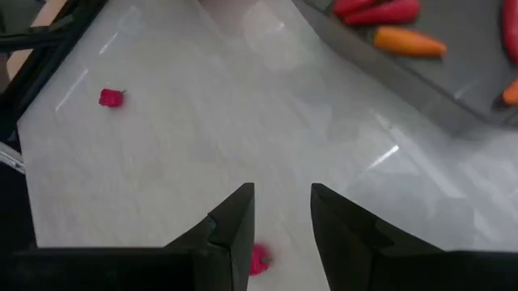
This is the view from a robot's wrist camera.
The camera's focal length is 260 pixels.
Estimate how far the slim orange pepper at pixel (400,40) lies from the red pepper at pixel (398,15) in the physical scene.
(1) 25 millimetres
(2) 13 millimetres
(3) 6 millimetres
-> (1)
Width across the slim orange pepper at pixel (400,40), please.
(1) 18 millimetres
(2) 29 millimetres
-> (1)
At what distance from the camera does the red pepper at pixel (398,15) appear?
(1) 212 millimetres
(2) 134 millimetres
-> (1)
